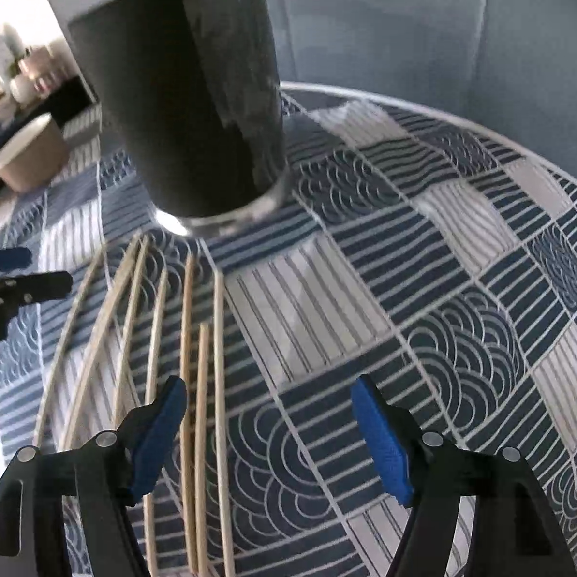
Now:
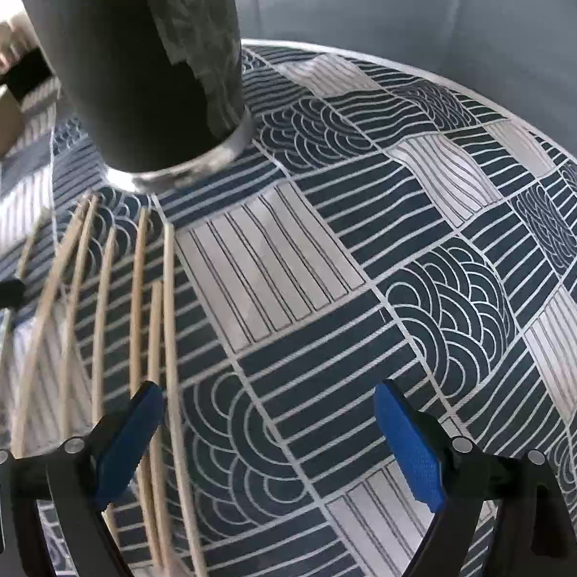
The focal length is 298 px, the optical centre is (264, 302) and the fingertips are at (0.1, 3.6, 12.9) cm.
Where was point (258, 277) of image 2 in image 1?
[297, 322]
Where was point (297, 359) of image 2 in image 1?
[329, 395]
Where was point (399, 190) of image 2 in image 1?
[423, 242]
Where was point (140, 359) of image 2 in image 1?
[191, 389]
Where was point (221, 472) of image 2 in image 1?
[258, 489]
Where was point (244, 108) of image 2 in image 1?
[285, 161]
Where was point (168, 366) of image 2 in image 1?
[216, 397]
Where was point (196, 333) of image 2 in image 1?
[242, 370]
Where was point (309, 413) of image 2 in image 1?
[337, 442]
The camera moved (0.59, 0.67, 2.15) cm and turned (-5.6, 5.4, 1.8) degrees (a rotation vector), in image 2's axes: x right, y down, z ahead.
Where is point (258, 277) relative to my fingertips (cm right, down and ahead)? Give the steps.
In image 1: (297, 322)
Lens distortion: small
Without the rotation = (297, 322) rotated by (5.6, -5.4, -1.8) degrees = (269, 292)
Disparity in y = 292 − 277 = 15 px
Pixels from centre = 292 − 302 = -10 px
Depth = (focal length × move down − pixels from centre × move ahead) / disparity = (298 × 0.67 − (-10) × 2.15) / 15 = (199.66 − (-21.5)) / 15 = 221.16 / 15 = 14.7 cm
Right of the camera = (x − centre x) × depth / focal length = (258 − 264) × 14.7 / 298 = -0.3 cm
Down from the camera = (y − centre y) × depth / focal length = (277 − 302) × 14.7 / 298 = -1.2 cm
From the fingertips = (right, down, depth) − fingertips = (-0.3, -1.2, 14.7) − (0.1, 3.6, 12.9) = (-0.4, -4.8, 1.8) cm
Is that point where the fingertips would close? no
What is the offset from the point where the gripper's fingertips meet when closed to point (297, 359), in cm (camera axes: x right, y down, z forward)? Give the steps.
In image 1: (329, 395)
Lens distortion: small
Without the rotation = (329, 395) rotated by (5.6, -5.4, -1.8) degrees = (301, 361)
Disparity in x = 301 − 297 = 4 px, too small to triangulate
Estimated depth ≈ 12.8 cm
Right of the camera = (x − centre x) × depth / focal length = (297 − 264) × 12.8 / 298 = 1.4 cm
Down from the camera = (y − centre y) × depth / focal length = (359 − 302) × 12.8 / 298 = 2.4 cm
From the fingertips = (right, down, depth) − fingertips = (1.4, 2.4, 12.8) − (0.1, 3.6, 12.9) = (1.3, -1.2, -0.1) cm
Is that point where the fingertips would close? maybe
